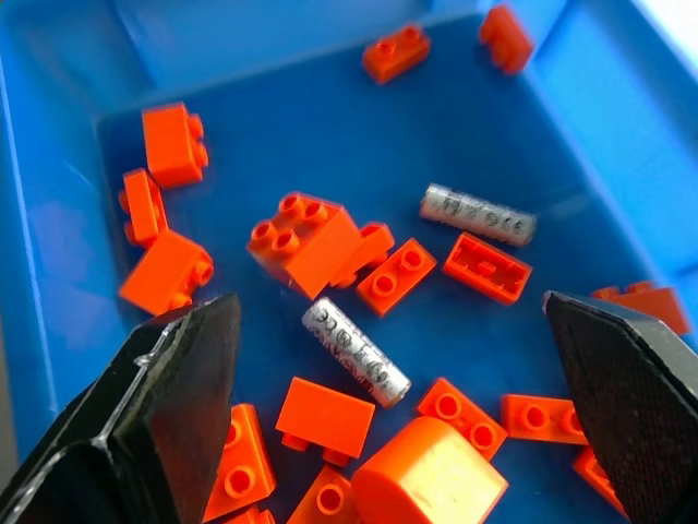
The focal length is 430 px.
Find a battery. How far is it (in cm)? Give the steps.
Location: (338, 333)
Edges: (311, 306), (400, 398)
Apparent span = √((400 − 311)² + (398 − 306)²) = 128 px
Actual span ≈ 4.4 cm
Distance = focal length × actual span ÷ apparent span = 430 × 4.4 ÷ 128 = 14.8 cm
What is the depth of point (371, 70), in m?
0.201
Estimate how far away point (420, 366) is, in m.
0.157
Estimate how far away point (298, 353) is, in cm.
16.0
